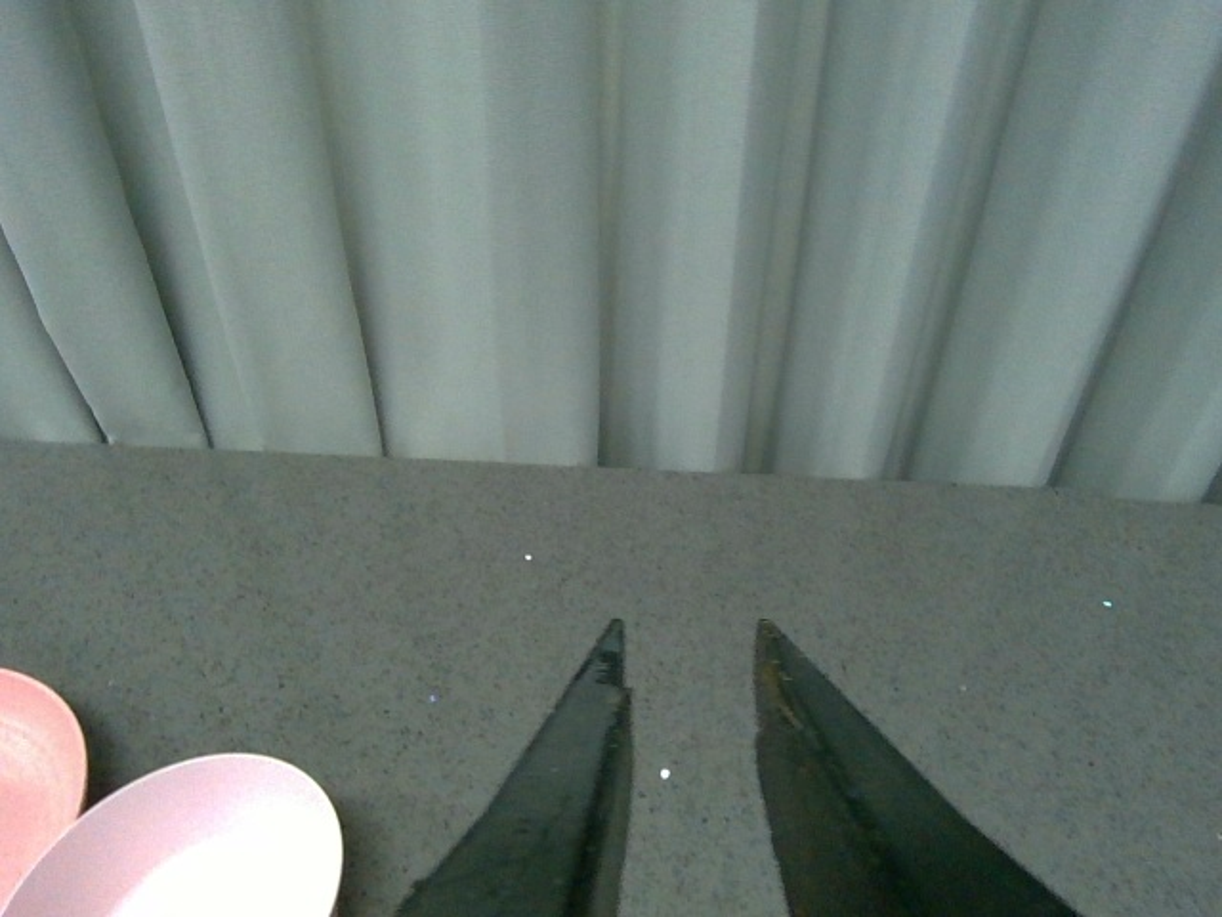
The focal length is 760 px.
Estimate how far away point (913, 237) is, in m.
0.507
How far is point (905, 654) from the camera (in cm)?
44.6
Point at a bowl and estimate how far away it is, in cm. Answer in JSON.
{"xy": [231, 835], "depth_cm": 33.6}
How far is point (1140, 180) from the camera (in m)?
0.473
